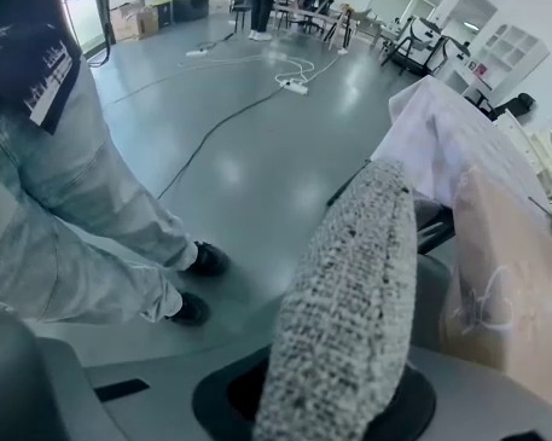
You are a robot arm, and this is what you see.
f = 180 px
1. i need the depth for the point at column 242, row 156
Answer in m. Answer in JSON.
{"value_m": 1.06}
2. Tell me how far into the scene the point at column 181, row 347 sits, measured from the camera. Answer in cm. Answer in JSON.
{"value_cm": 64}
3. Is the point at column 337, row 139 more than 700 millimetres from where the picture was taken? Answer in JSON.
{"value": true}
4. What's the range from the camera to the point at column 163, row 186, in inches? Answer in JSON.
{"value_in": 37}
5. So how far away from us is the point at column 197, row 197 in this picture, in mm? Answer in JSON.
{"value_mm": 929}
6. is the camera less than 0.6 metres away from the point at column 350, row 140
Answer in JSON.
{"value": false}
